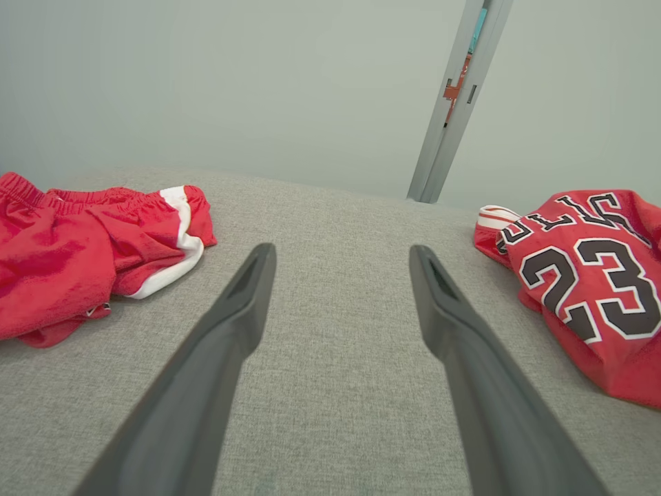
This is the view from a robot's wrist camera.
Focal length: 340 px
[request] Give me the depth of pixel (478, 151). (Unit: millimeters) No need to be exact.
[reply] Approx. 716 millimetres
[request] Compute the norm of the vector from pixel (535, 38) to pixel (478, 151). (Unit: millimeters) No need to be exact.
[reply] Approx. 223 millimetres
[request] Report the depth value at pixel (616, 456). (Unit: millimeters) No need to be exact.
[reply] Approx. 200 millimetres
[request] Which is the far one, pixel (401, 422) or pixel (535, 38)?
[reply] Pixel (535, 38)
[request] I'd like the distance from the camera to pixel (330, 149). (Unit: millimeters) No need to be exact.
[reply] Approx. 717 millimetres
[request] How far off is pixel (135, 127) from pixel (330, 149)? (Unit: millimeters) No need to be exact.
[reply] Approx. 414 millimetres
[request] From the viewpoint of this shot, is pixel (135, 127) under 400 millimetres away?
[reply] No
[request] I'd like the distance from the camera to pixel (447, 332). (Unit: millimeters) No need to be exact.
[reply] Approx. 78 millimetres
